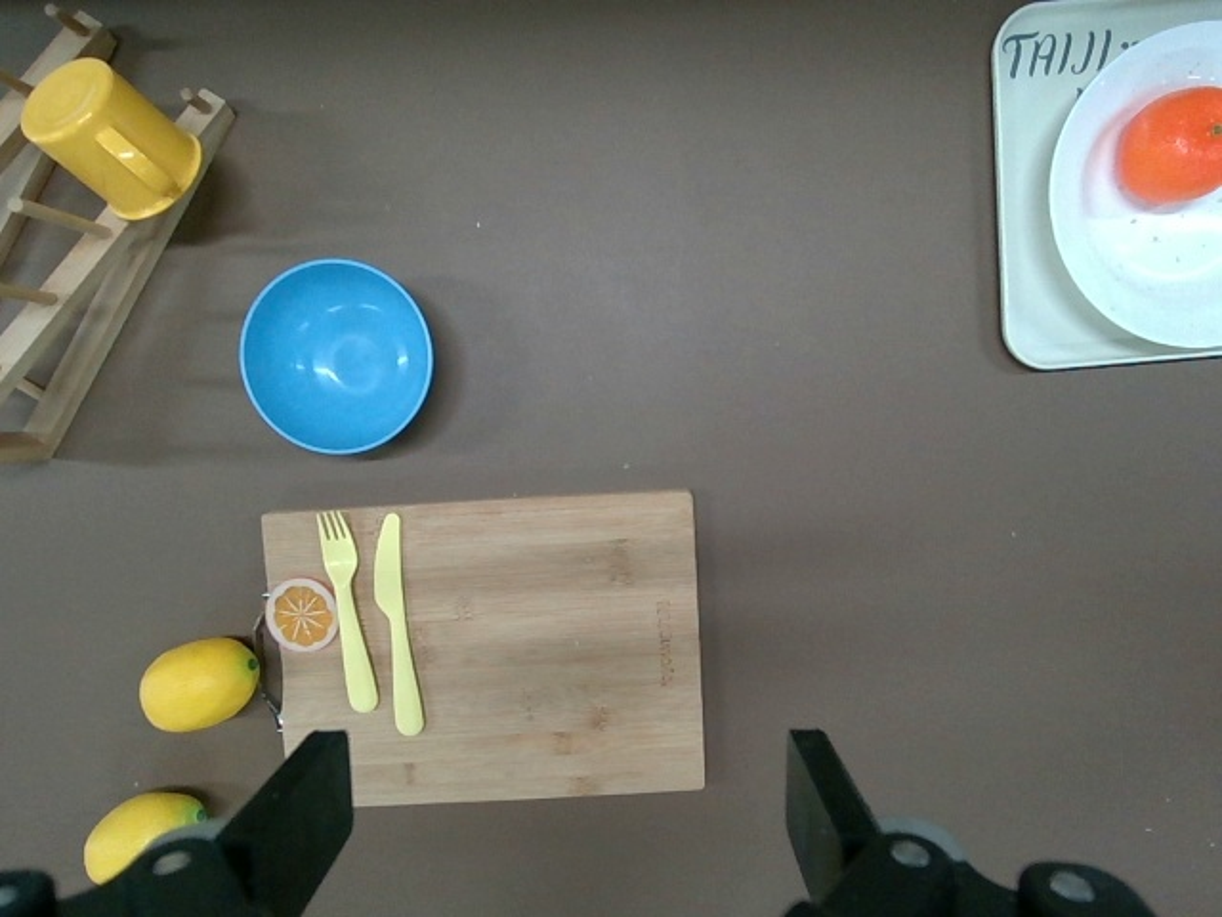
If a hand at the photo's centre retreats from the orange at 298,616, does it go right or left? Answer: right
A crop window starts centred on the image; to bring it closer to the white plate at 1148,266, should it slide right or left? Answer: right
